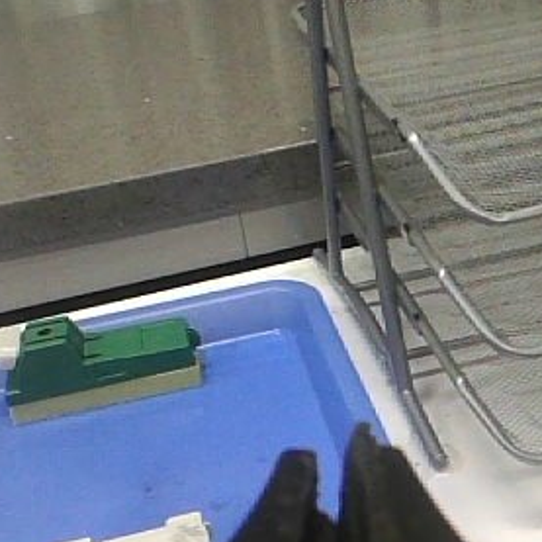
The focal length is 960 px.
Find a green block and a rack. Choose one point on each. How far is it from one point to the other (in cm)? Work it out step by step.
Green block: at (67, 370), depth ≈ 58.7 cm
Rack: at (503, 102), depth ≈ 56.2 cm
Difference in the image plane ≈ 30.7 cm
Depth difference = 58.7 - 56.2 = 2.5 cm
Total distance = √(difference in the image plane² + depth difference²) = √(30.7² + 2.5²) = 30.8 cm
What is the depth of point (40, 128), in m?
0.820
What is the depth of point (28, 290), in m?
0.717
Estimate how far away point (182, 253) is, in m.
0.736
